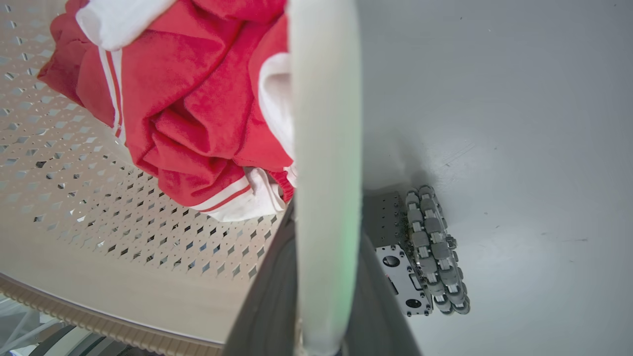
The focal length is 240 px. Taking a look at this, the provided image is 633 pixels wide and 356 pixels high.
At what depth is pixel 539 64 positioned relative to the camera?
28.6 centimetres

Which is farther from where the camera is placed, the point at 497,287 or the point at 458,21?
the point at 497,287

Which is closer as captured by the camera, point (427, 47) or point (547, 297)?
point (427, 47)

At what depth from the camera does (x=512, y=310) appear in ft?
1.534

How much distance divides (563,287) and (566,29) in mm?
432

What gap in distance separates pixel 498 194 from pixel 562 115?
0.438 ft

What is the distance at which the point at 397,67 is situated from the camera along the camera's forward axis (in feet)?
1.077

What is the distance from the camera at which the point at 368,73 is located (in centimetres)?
33.9

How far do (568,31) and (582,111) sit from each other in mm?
102

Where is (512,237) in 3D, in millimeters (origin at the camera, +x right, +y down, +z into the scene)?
(332, 107, 396)

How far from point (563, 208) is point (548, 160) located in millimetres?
89

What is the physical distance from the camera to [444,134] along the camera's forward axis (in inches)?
13.95

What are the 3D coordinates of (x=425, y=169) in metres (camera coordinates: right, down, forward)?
(0.176, -0.008, 0.387)

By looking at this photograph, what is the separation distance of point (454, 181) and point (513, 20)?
8.70 inches

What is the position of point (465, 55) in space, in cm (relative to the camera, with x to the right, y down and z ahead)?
(19.2, -15.2, 30.4)

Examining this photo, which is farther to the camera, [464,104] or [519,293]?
[519,293]

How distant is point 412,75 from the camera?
32.9 centimetres

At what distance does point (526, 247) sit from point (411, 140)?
10.86 inches

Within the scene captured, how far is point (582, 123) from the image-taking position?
29.8 cm

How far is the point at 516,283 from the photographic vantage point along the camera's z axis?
0.435m

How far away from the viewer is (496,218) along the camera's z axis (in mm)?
388
